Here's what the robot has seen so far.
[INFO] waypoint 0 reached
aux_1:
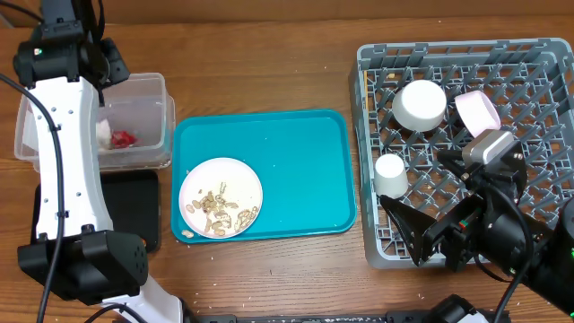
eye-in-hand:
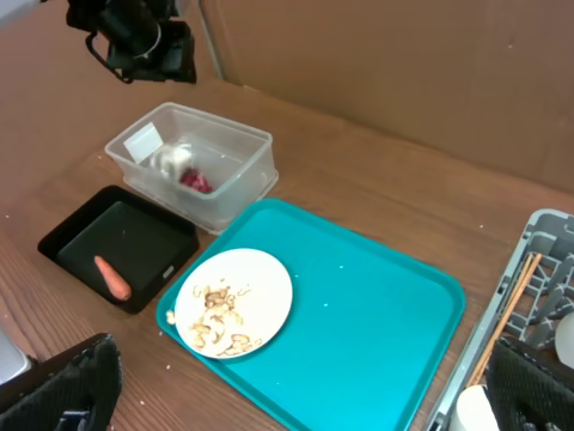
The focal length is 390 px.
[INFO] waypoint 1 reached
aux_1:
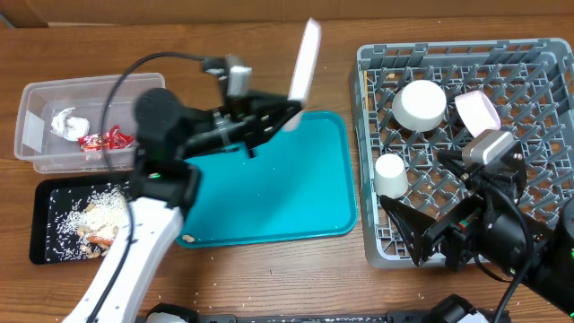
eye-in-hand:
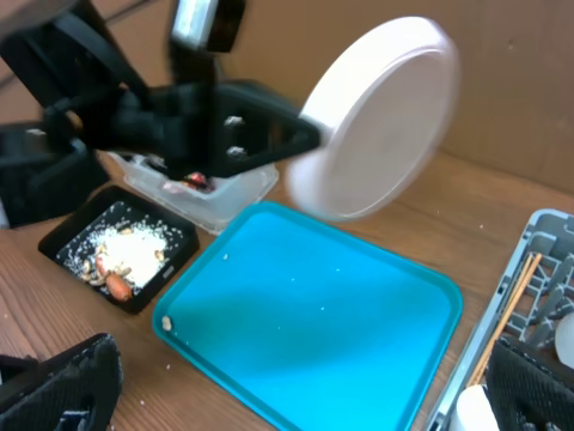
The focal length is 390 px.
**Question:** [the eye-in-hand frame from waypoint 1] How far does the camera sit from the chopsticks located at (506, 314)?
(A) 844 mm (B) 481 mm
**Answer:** B

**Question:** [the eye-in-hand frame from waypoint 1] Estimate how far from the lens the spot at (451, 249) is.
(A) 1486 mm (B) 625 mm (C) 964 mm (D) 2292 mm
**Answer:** B

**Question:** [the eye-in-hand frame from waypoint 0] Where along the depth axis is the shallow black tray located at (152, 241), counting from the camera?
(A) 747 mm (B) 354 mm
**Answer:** A

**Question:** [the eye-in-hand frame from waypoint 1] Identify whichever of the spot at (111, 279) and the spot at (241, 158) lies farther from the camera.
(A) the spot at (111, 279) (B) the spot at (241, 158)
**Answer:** A

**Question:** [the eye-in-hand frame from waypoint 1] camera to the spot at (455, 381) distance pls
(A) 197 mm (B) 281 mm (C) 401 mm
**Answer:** C

